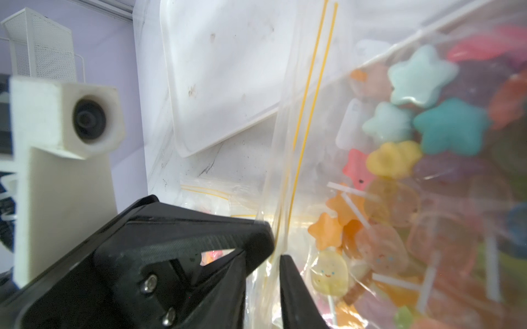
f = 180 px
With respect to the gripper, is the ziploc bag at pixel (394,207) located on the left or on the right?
right
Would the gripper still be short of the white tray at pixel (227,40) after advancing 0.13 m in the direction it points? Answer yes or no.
yes
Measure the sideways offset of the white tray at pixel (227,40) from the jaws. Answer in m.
left by 0.039 m
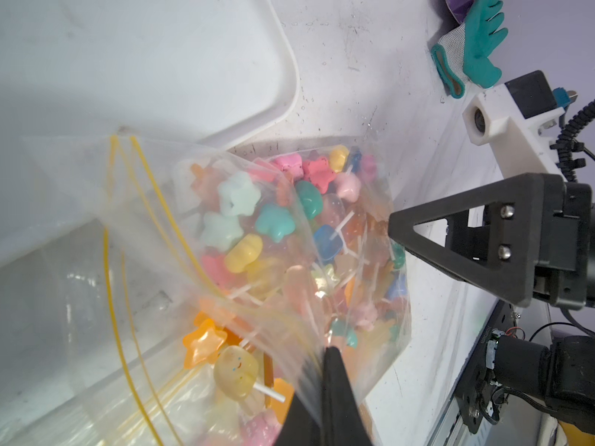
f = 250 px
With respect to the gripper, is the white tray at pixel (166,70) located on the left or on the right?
left
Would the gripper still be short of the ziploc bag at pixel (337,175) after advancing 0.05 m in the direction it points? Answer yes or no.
yes
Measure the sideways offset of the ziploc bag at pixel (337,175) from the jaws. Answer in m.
right by 0.008 m
